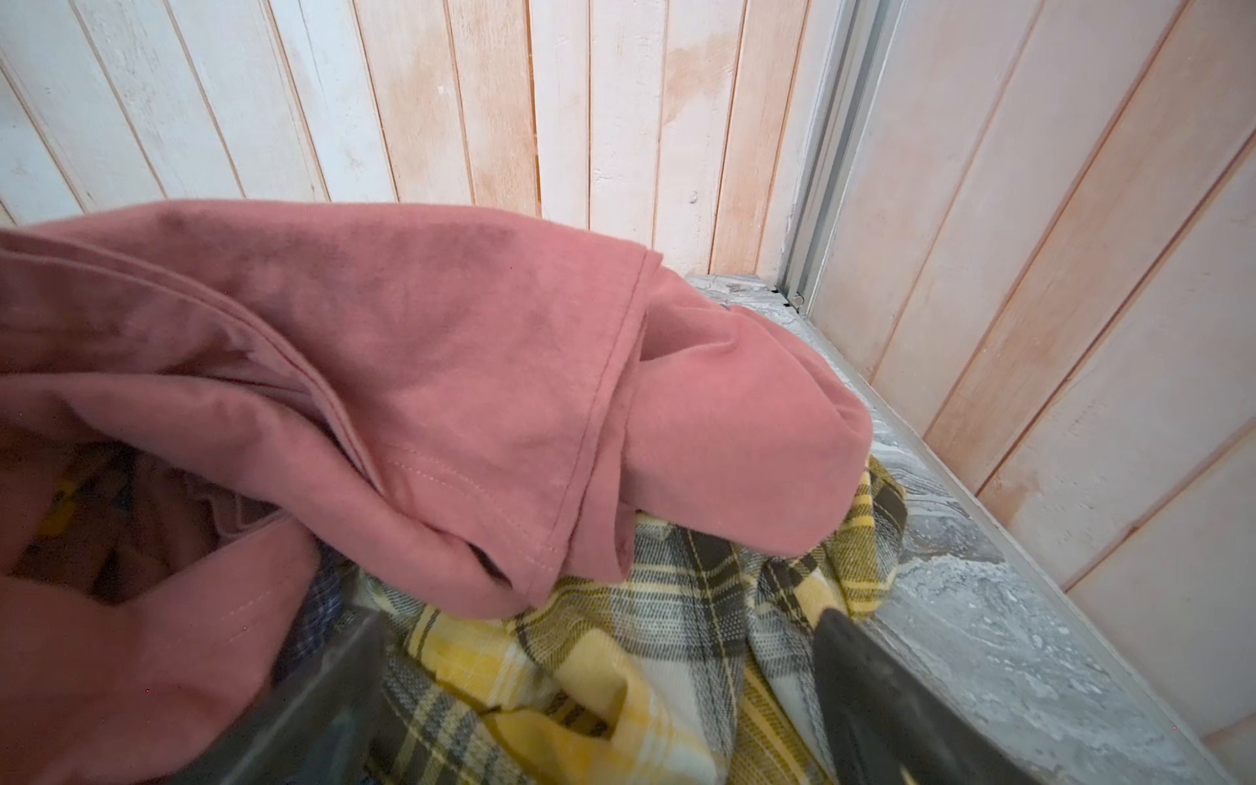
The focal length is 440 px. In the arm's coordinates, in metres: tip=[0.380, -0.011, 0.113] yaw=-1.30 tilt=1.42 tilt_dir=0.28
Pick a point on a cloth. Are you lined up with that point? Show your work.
Cloth: pixel (651, 680)
Spot straight below the gripper: (603, 731)
Error right in the image ≈ 0.015 m
Error up in the image ≈ 0.012 m
Image right, in the arm's axes = (cos(yaw), sin(yaw)) = (cos(-1.30), sin(-1.30)) = (0.267, -0.964)
Image up, in the arm's axes = (-sin(yaw), cos(yaw)) = (0.964, 0.267)
Move = error right * image right + error up * image up = 0.015 * (0.267, -0.964) + 0.012 * (0.964, 0.267) = (0.016, -0.011) m
Target = tip + move = (0.380, -0.011) + (0.016, -0.011) = (0.396, -0.022) m
Distance to move = sqrt(0.016^2 + (-0.011)^2) = 0.019 m
Lined up (within 0.02 m)? 0.019 < 0.02, so yes
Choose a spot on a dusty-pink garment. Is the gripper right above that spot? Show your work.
Dusty-pink garment: pixel (460, 380)
Spot straight below the gripper: (603, 731)
Error right in the image ≈ -0.040 m
Error up in the image ≈ 0.058 m
Image right, in the arm's axes = (cos(yaw), sin(yaw)) = (cos(-1.30), sin(-1.30)) = (0.267, -0.964)
Image up, in the arm's axes = (-sin(yaw), cos(yaw)) = (0.964, 0.267)
Move = error right * image right + error up * image up = -0.040 * (0.267, -0.964) + 0.058 * (0.964, 0.267) = (0.045, 0.054) m
Target = tip + move = (0.380, -0.011) + (0.045, 0.054) = (0.425, 0.043) m
Distance to move = sqrt(0.045^2 + 0.054^2) = 0.070 m
Lined up (within 0.02 m)? 0.070 >= 0.02, so no
